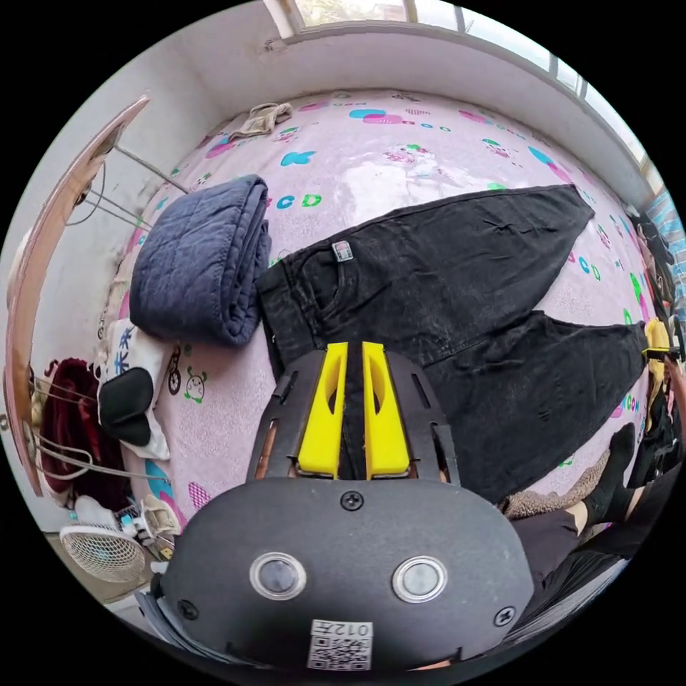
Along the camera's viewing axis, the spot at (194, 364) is 12.0 inches out.
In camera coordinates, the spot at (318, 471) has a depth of 2.4 inches.
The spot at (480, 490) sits 7.6 inches from the camera.
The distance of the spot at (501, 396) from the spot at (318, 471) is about 10.5 inches.
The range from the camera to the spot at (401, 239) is 10.7 inches.
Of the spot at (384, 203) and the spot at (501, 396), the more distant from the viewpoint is the spot at (384, 203).
